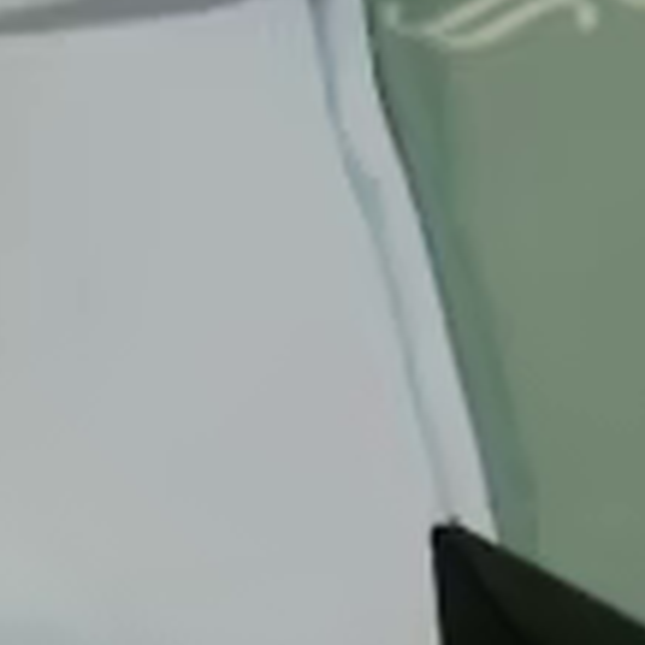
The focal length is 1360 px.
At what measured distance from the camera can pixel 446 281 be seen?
25.1 centimetres

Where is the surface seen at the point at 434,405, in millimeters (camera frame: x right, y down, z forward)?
(21, 16, 266)

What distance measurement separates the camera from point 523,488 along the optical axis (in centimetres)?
26.7

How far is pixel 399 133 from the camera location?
0.240m

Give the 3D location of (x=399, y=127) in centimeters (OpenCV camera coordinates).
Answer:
(1.3, -3.4, 24.0)

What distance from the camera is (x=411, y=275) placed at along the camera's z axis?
0.254 m

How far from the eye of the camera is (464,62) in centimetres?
23.0

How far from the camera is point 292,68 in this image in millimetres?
242

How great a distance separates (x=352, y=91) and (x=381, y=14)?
1.5cm

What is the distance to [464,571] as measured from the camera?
18.4 cm

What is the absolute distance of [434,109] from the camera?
23.6 cm

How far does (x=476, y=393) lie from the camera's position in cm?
26.1

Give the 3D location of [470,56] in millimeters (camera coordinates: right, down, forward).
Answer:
(24, -44, 228)
